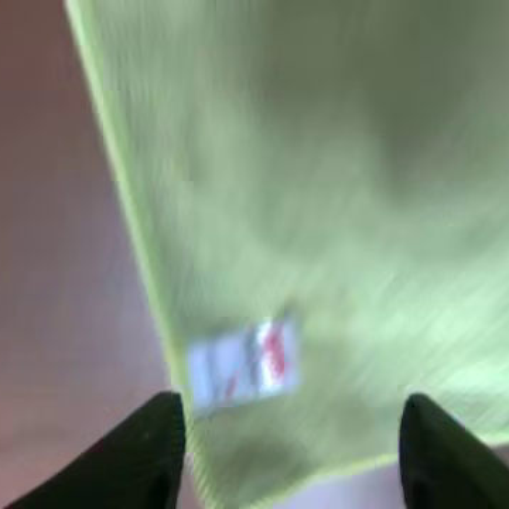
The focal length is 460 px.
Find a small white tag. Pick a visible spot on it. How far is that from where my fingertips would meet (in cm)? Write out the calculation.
Where the fingertips would meet: pixel (284, 417), depth ≈ 9.5 cm
Small white tag: pixel (242, 365), depth ≈ 15.6 cm
Ahead = object depth - fingertip depth = 15.6 - 9.5 = 6.1 cm
Right of the fingertips ≈ -1.5 cm
Down from the fingertips ≈ 0.4 cm
Total distance = √(ahead² + right² + down²) = √(6.1² + (-1.5)² + 0.4²) = 6.3 cm
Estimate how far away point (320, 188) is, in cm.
13.3
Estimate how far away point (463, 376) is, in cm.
15.4
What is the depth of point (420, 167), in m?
0.13
